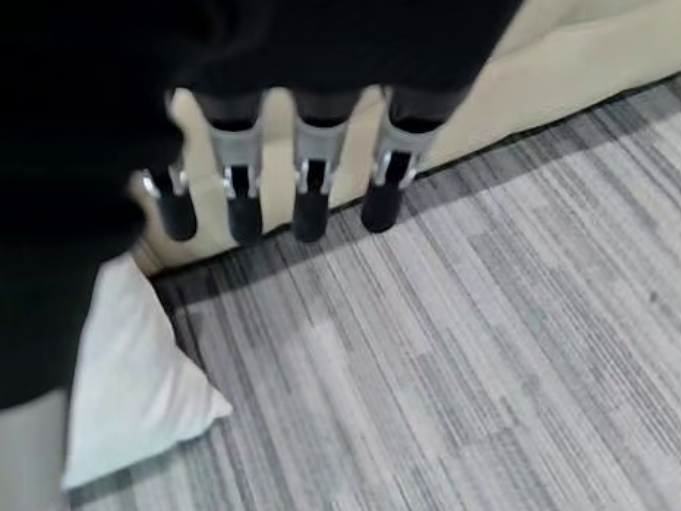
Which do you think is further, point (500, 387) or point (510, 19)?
point (500, 387)

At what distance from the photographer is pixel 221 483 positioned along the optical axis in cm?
56.8

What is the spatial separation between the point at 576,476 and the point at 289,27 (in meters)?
0.654

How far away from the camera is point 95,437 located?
46.1cm

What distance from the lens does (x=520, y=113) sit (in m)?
0.772

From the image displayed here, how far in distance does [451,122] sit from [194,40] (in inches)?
27.91

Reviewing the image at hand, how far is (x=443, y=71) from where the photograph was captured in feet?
0.288

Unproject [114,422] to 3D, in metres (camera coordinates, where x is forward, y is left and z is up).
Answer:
(0.466, 0.247, -0.182)

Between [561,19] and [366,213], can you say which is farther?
[561,19]

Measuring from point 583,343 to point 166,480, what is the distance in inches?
23.29

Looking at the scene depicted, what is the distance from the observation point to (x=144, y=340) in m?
0.470

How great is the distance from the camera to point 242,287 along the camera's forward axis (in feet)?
2.344

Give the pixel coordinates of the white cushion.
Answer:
(138,379)

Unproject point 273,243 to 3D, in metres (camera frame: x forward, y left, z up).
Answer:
(0.754, 0.110, 0.019)

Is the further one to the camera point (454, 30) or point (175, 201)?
point (175, 201)

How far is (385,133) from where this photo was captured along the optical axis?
12.9 centimetres

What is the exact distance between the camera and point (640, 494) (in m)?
0.563

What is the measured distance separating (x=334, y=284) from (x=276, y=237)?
0.426 ft
